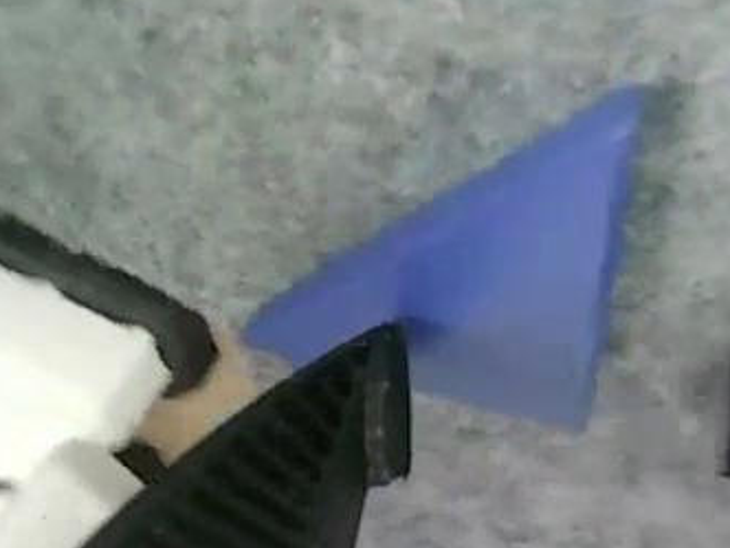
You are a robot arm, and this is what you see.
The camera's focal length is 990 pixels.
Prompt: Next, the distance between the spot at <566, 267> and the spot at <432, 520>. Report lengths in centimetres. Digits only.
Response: 6.6

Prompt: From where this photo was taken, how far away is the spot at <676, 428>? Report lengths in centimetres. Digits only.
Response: 12.8

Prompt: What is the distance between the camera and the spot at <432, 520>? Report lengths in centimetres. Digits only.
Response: 16.2

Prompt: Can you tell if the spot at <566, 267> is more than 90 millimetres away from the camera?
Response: yes

